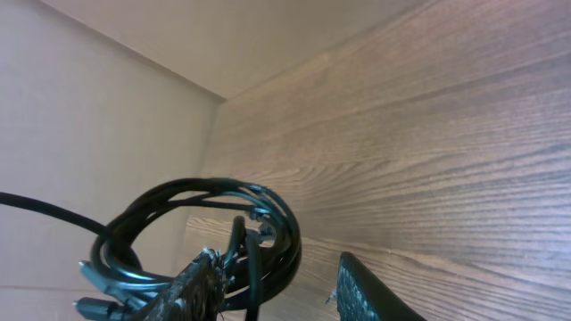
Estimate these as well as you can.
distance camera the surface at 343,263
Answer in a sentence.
The surface at 343,263 sits 8.5 centimeters from the camera.

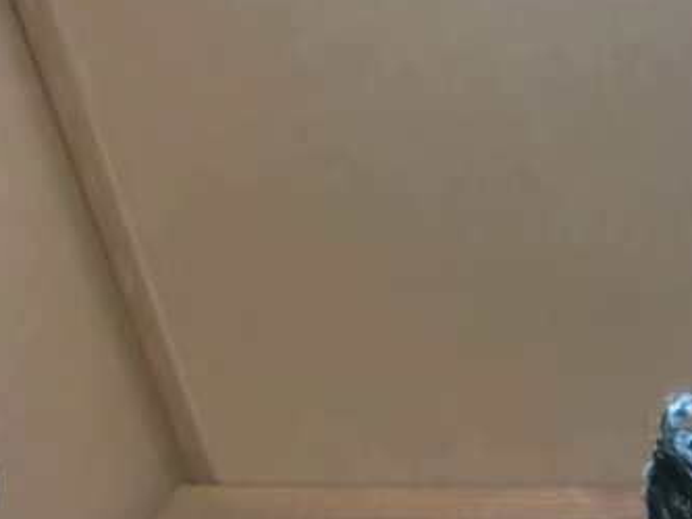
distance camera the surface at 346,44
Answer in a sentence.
The surface at 346,44 sits 59.7 centimeters from the camera.

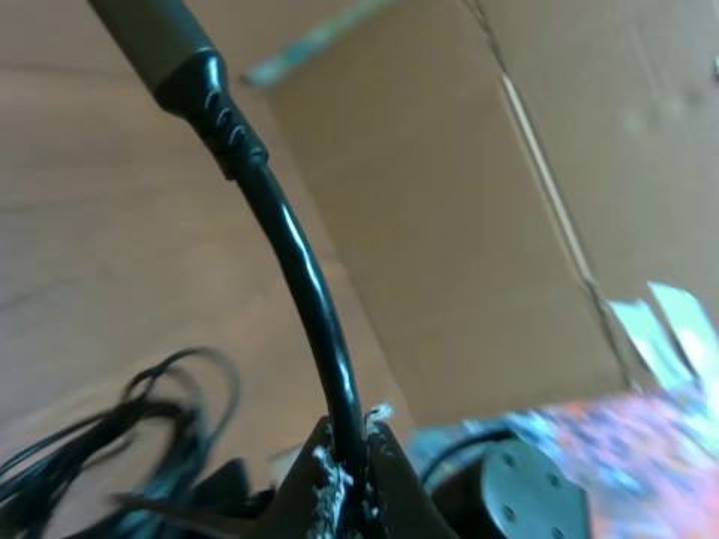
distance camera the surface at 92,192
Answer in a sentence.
The surface at 92,192 sits 61.0 centimeters from the camera.

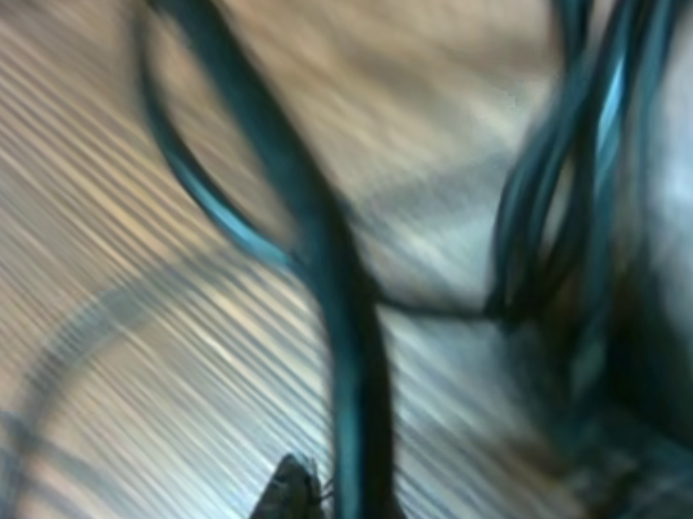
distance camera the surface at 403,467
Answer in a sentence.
The surface at 403,467 sits 12.5 centimeters from the camera.

